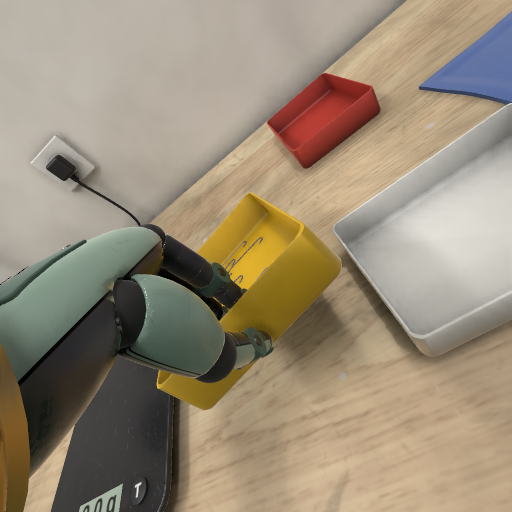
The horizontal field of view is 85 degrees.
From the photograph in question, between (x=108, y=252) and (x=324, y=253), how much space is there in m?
0.10

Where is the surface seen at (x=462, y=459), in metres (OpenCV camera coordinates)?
(0.106, 0.105, 0.142)

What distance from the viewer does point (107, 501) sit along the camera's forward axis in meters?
0.24

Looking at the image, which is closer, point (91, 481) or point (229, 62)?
point (91, 481)

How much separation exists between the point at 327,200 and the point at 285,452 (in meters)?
0.25

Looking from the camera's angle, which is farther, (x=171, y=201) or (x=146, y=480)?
(x=171, y=201)

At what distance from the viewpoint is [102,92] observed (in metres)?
0.51

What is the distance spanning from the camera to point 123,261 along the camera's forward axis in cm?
8.1

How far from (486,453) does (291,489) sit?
0.11m

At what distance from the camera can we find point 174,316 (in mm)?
77

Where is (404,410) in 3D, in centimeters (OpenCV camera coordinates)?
(9.0, 9.4, 16.8)

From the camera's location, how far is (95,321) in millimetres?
61

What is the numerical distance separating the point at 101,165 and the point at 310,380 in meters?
0.60

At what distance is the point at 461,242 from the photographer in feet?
0.65

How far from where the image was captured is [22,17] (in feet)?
1.41

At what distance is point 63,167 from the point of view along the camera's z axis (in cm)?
54.2

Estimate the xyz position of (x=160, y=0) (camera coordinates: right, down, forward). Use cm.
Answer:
(-15.5, -41.6, 44.9)

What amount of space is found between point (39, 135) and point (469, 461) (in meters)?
0.73

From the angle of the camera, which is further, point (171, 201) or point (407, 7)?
point (171, 201)

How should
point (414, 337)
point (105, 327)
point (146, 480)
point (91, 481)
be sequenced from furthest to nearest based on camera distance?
1. point (91, 481)
2. point (146, 480)
3. point (414, 337)
4. point (105, 327)

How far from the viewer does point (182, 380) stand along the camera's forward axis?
148mm

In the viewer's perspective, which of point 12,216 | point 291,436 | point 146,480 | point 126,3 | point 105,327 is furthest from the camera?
point 12,216
